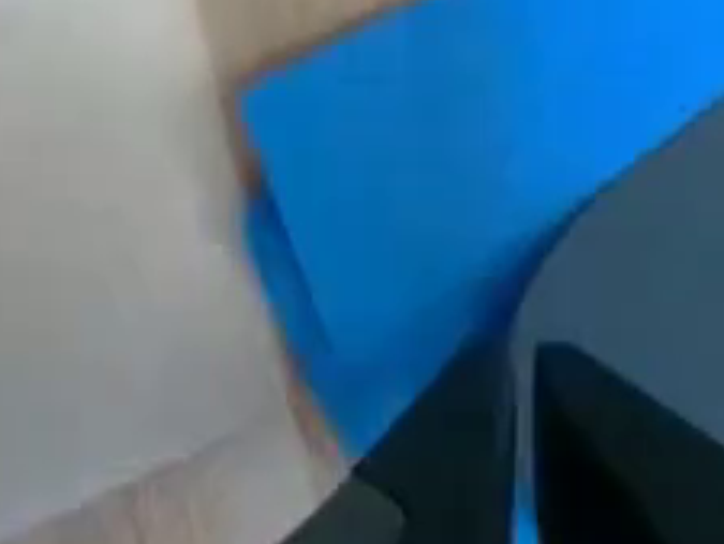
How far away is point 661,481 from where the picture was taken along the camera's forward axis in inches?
2.81

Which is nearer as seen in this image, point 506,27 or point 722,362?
point 506,27

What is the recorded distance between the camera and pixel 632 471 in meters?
0.073

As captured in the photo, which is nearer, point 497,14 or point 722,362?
point 497,14

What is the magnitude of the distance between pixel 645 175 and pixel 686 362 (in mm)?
26

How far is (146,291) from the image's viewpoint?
97mm

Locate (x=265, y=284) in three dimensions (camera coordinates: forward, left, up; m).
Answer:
(0.102, 0.009, -0.001)

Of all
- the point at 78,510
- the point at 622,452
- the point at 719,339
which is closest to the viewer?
the point at 622,452

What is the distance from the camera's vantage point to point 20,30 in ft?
0.285

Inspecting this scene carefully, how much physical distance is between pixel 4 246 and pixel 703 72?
0.257 feet

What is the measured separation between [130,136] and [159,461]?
0.102 feet

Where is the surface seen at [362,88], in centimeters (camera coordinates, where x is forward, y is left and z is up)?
(10.0, 0.0, 1.8)

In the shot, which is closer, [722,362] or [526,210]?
[526,210]

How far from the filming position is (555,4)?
0.107 m

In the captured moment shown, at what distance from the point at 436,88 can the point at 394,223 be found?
14mm

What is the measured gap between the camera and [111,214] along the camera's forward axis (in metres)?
0.094

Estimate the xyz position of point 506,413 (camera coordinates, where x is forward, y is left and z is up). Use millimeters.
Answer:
(86, -12, -12)

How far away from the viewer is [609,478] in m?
0.075

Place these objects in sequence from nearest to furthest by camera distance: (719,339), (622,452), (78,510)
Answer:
(622,452)
(78,510)
(719,339)

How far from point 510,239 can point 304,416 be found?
0.029 m

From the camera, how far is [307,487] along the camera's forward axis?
4.33 inches

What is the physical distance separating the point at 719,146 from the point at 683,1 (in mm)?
19

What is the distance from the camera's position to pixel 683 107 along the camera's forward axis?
0.119 meters
